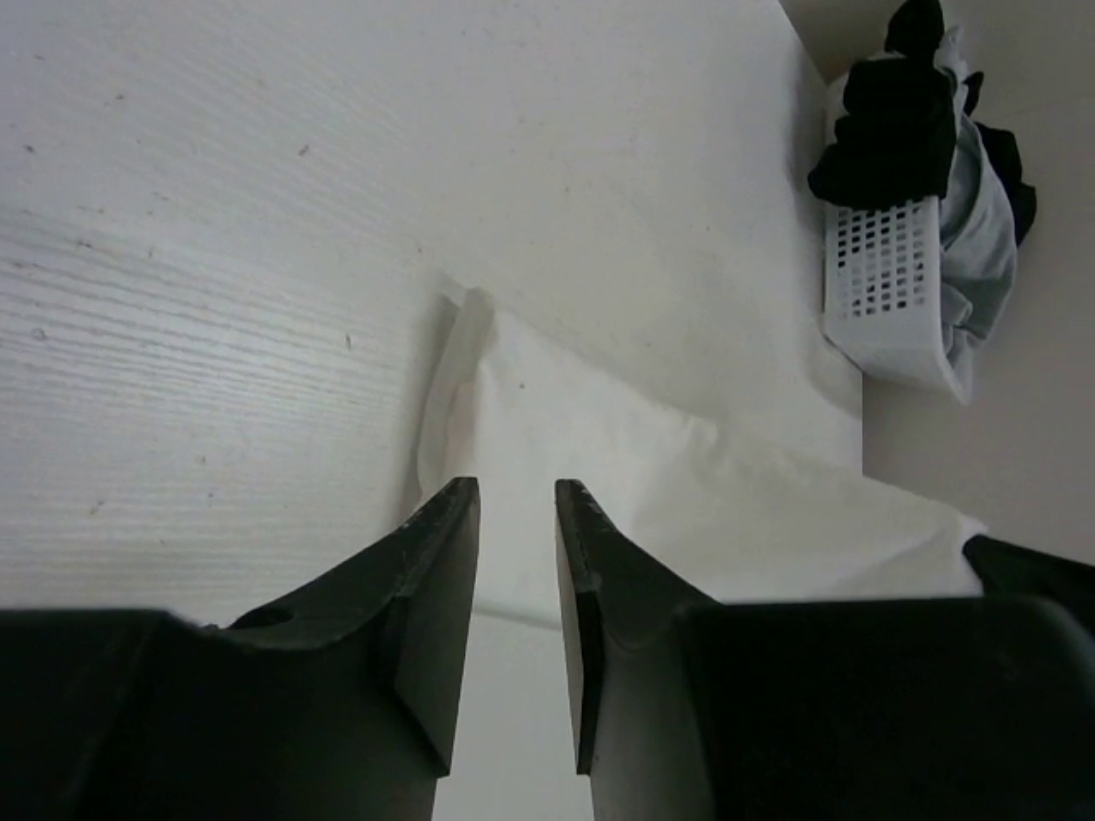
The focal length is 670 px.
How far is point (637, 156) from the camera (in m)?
0.388
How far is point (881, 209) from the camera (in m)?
0.603
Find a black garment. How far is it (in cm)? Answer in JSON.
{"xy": [892, 154], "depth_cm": 56.2}
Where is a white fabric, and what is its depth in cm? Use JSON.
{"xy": [712, 512], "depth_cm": 38.5}
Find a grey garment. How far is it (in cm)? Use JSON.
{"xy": [976, 212], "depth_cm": 64.3}
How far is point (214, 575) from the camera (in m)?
0.194
